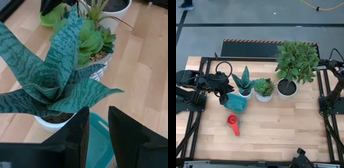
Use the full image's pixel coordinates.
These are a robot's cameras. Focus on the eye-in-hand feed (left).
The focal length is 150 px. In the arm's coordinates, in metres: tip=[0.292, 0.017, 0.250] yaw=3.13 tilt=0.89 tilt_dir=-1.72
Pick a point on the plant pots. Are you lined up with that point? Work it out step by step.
Plant pots: pixel (51, 19)
Where the gripper would land if lowered straight down: (70, 152)
Offset right in the image ~ -0.080 m
Offset up in the image ~ 0.380 m
Image right, in the arm's axes = (cos(yaw), sin(yaw)) = (cos(3.13), sin(3.13)) = (-1.000, 0.012)
Image up, in the arm's axes = (-sin(yaw), cos(yaw)) = (-0.012, -1.000)
Move = offset right * image right + offset up * image up = -0.080 * (-1.000, 0.012) + 0.380 * (-0.012, -1.000) = (0.075, -0.381) m
Goal = tip + move = (0.292, 0.017) + (0.075, -0.381) = (0.367, -0.364) m
Length of the move = sqrt(0.075**2 + (-0.381)**2) = 0.388 m
Lined up (within 0.02 m)? 0.388 >= 0.02, so no
